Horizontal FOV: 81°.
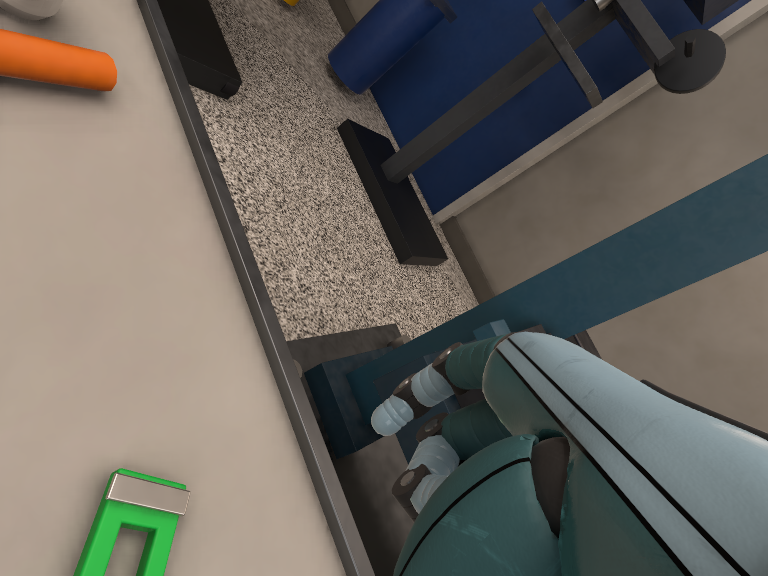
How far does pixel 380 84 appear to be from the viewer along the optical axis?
3749 mm

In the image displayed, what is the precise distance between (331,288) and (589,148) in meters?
2.06

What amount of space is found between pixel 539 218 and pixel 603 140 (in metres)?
0.62

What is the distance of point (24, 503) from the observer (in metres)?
0.23

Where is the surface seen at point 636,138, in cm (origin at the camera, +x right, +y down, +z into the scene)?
(158.0, -93.5, 283.5)

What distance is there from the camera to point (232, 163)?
1.92 m

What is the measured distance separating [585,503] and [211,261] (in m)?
0.40

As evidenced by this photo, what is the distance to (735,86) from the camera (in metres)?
2.57

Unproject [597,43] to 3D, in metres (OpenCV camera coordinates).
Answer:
(1.353, -1.549, 2.871)

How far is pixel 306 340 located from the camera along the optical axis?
1.61m

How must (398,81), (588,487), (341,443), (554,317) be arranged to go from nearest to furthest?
(588,487) < (554,317) < (341,443) < (398,81)

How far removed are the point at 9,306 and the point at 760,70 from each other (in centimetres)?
343.6

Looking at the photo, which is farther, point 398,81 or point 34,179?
point 398,81

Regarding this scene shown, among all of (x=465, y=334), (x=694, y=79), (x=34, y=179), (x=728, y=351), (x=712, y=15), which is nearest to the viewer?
(x=34, y=179)

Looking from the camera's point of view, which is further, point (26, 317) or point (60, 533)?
point (26, 317)

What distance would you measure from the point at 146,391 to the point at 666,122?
325.9cm

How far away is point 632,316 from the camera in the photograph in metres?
2.87

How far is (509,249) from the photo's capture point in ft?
10.76

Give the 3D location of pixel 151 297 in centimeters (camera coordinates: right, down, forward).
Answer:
(-17.8, 0.7, 34.7)

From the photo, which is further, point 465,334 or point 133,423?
point 465,334

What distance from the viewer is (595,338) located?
2.98m

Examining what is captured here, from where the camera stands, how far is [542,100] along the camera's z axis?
3.06m

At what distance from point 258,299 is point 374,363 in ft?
3.60
